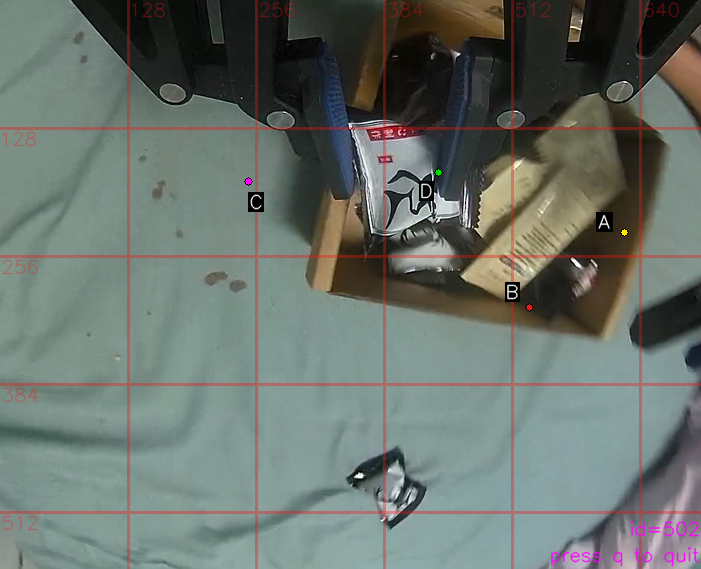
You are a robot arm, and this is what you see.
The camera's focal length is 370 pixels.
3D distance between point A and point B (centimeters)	7
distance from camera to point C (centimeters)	19
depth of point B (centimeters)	19
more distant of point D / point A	point A
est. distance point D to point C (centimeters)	12
